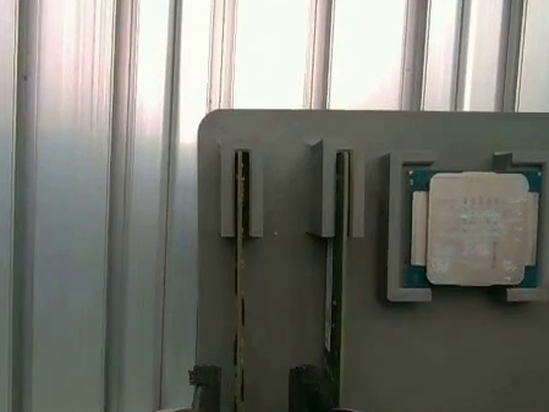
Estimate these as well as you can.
Calculate the distance from point (x=148, y=16) to point (x=542, y=21). Use inches.
Answer: 6.5 inches
Calculate the distance from point (x=297, y=130) to point (x=137, y=86). Use inches.
Answer: 2.7 inches
Calculate the distance from point (x=542, y=100) to point (x=355, y=369). Use inches.
Answer: 5.4 inches
Estimate the distance from the camera to point (x=355, y=369). Use inches.
Answer: 7.8 inches
